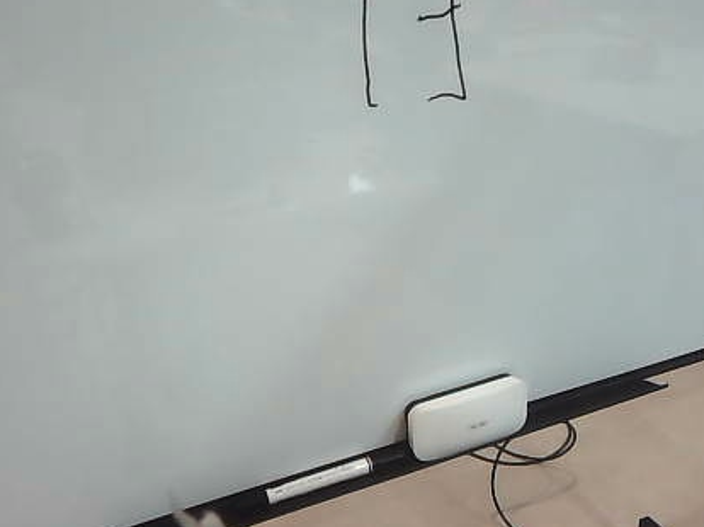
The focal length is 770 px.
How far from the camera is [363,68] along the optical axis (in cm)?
62.2

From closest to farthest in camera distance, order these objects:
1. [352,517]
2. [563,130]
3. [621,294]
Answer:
[563,130]
[621,294]
[352,517]

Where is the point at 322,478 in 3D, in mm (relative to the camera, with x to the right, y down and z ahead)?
(-29, 208, 747)

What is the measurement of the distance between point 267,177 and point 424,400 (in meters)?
0.288

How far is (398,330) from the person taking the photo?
2.413ft

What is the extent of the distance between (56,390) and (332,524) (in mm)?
1124

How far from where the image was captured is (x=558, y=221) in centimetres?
76.1

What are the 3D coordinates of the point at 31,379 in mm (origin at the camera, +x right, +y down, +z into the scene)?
(-258, 94, 610)

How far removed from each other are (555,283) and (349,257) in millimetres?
232

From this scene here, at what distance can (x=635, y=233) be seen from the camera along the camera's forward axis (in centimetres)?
80.6

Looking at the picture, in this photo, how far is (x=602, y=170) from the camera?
0.758 meters

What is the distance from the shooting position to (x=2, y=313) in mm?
581

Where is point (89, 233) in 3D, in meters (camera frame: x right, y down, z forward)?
(-0.202, -0.023, 0.585)

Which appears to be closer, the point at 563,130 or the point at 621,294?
the point at 563,130

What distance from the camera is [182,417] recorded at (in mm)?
678

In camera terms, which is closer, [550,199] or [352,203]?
[352,203]

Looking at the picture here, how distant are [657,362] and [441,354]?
28.5cm

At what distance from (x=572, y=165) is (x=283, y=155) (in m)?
0.289

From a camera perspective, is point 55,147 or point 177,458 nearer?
point 55,147

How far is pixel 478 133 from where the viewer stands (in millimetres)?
687

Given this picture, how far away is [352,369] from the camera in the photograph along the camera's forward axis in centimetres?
73.1

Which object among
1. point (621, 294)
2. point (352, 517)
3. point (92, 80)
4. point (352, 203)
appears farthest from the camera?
point (352, 517)

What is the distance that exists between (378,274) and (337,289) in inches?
1.60
